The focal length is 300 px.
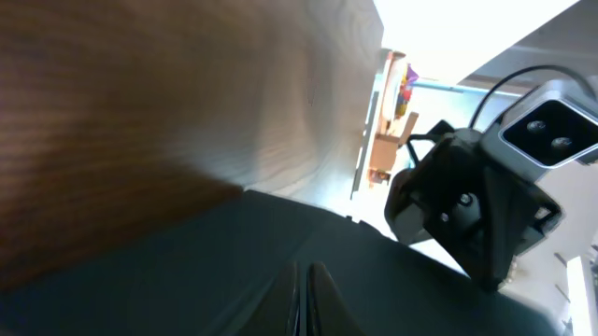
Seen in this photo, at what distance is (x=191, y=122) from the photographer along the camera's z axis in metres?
0.196

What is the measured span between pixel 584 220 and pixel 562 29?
4.526 feet

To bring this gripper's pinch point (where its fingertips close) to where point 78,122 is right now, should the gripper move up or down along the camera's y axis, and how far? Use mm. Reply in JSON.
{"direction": "up", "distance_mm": 53}

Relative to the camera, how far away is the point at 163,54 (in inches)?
6.40

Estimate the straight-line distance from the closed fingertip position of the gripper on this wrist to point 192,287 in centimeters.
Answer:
6.5

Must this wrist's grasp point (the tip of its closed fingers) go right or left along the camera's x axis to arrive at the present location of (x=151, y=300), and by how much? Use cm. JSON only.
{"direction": "left", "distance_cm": 6.0}

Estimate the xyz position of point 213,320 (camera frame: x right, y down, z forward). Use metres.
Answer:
(-0.034, 0.059, 0.116)

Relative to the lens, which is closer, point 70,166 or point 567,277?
point 70,166

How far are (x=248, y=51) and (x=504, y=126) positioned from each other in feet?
0.637

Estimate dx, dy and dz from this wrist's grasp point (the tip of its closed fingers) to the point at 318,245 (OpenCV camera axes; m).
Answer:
(0.012, 0.015, 0.098)

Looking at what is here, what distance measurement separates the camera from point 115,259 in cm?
15.1

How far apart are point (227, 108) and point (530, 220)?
0.219 metres

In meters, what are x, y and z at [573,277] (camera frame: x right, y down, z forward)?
(2.089, 0.839, 2.311)

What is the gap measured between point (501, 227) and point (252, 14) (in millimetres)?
226

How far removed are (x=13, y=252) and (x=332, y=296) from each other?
128mm

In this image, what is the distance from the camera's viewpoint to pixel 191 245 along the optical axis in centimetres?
17.3

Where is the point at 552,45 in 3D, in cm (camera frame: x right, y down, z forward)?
(151.2, -74.4, 180.7)

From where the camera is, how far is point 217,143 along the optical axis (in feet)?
0.753

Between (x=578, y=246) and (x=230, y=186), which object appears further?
(x=578, y=246)

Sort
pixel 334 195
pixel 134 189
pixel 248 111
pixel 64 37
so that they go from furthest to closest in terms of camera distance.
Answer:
pixel 334 195
pixel 248 111
pixel 134 189
pixel 64 37

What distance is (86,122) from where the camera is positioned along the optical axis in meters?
0.132

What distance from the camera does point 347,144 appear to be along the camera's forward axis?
743 mm

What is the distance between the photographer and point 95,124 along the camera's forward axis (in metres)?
0.136

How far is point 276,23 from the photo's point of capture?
0.271 meters

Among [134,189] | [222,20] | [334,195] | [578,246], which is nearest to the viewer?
[134,189]

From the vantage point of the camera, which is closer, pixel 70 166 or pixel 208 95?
pixel 70 166

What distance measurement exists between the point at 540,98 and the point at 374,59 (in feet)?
2.339
